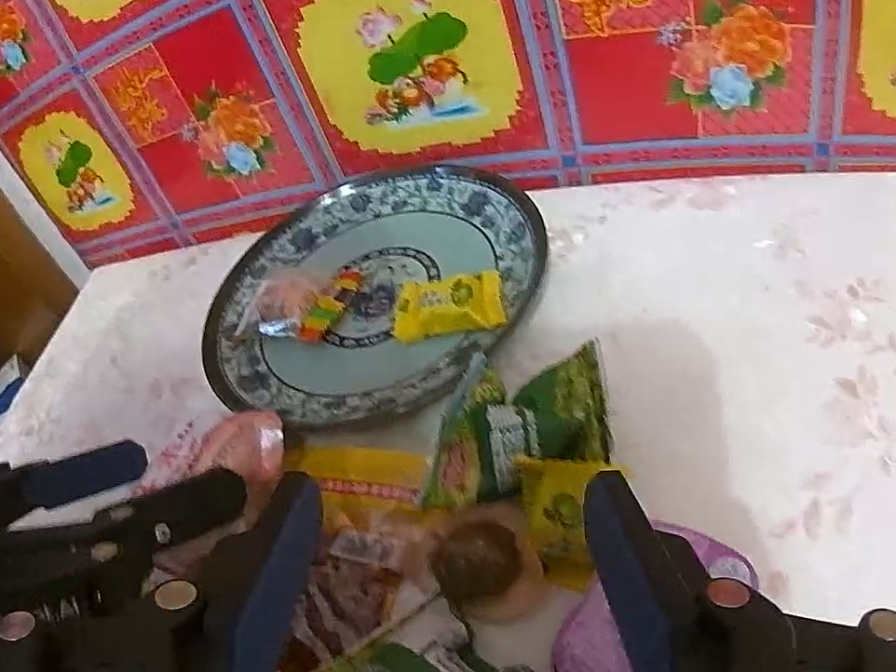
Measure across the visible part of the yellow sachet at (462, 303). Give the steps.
Physical size ≈ 4.6 cm
Edge pixels: (395, 314), (501, 298)
Apparent size = √((501 - 395)² + (314 - 298)²) = 107 px
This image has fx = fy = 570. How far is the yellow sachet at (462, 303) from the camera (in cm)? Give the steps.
Distance from the camera = focal length · physical size / apparent size = 570 · 4.6 / 107 = 24.5 cm
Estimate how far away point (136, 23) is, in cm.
26.7
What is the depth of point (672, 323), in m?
0.22
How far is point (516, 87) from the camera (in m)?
0.28
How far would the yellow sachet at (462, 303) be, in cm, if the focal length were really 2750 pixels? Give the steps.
Distance from the camera = focal length · physical size / apparent size = 2750 · 4.6 / 107 = 118.2 cm
